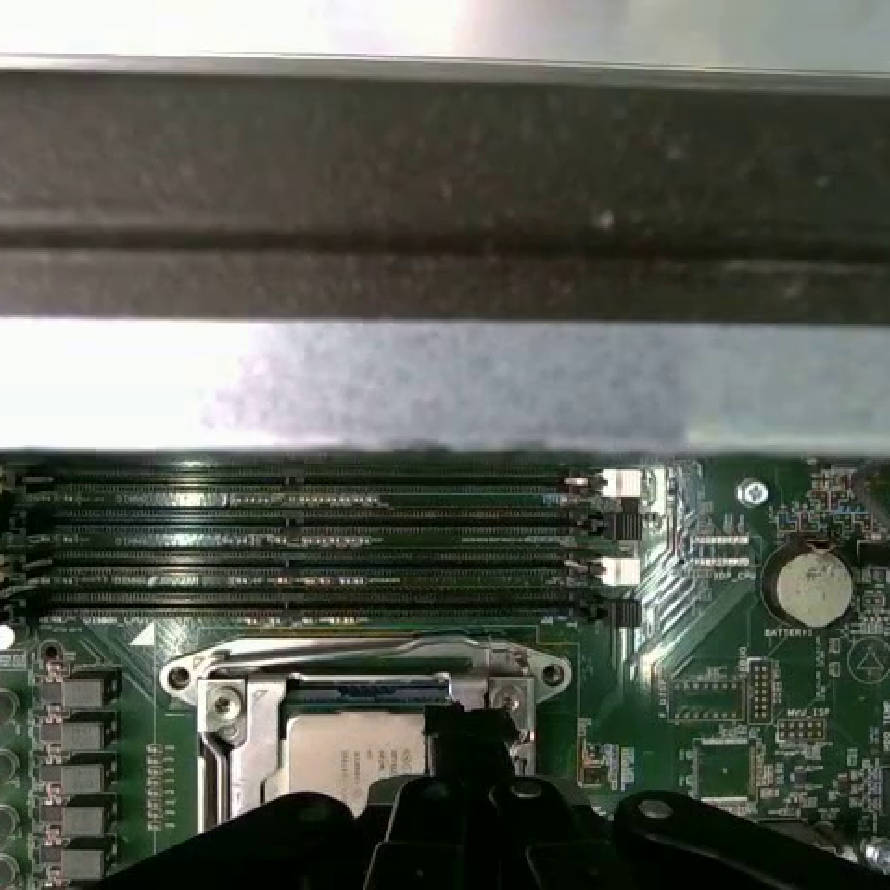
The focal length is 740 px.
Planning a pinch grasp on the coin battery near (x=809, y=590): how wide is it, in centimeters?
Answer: 2.3
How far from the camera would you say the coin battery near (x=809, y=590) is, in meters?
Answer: 0.184
